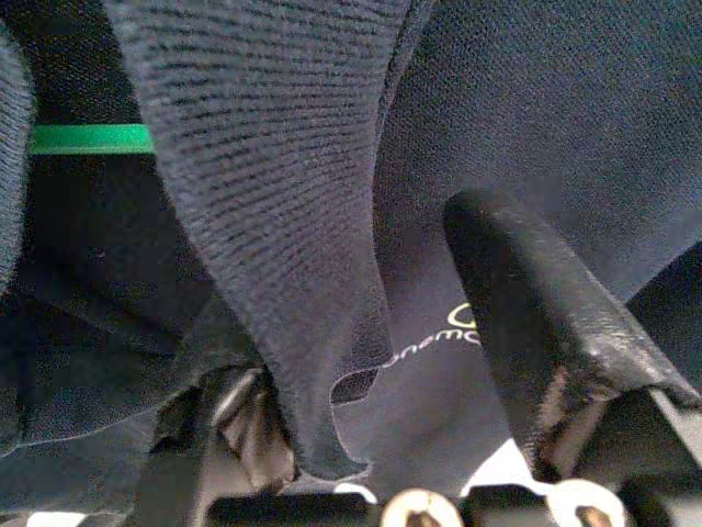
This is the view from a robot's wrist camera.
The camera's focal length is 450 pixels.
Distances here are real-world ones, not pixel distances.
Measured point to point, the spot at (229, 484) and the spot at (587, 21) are 108 millimeters apart.
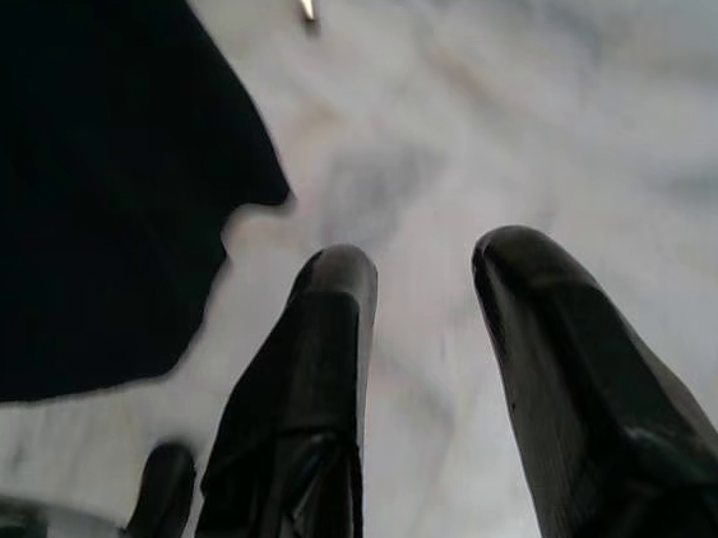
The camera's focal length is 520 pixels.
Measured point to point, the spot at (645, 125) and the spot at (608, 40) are 166 millimeters apart.
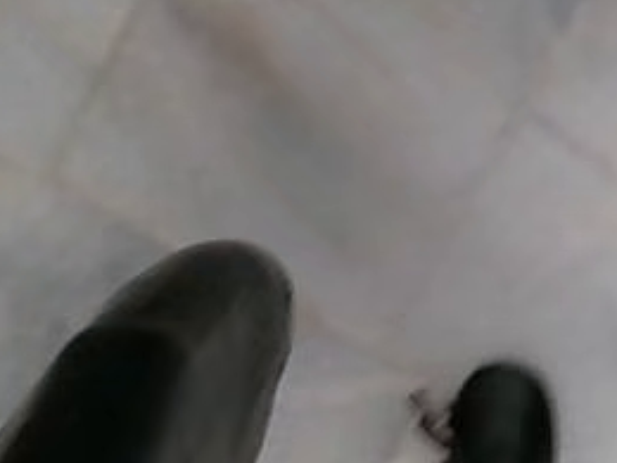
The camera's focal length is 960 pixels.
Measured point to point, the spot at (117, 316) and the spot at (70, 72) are 652 millimeters apart.
